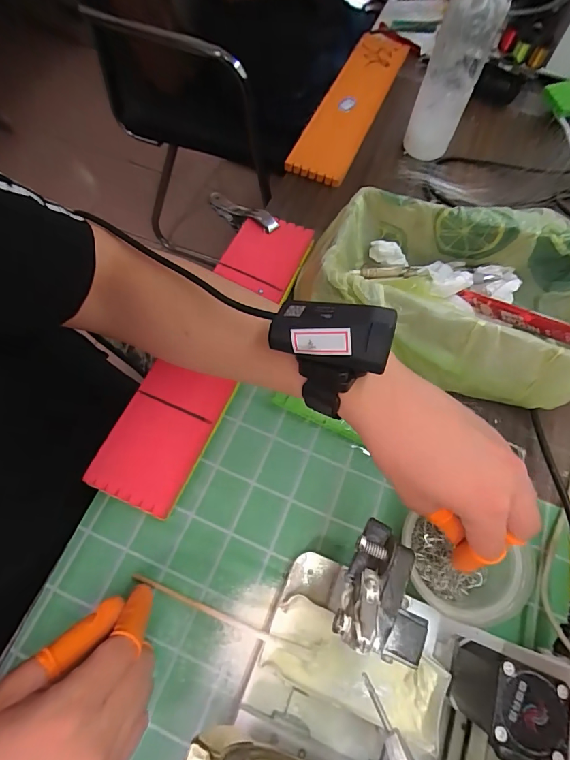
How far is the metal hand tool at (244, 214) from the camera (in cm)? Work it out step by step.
Edge pixels: (209, 201), (279, 227)
Physical span across the view ≈ 9.7 cm
Span in the image = sqrt((279 - 209)^2 + (227 - 201)^2) = 75 px
Focal length ≈ 380 px
Distance = focal length * physical span / span in the image = 380 * 9.7 / 75 = 49.1 cm
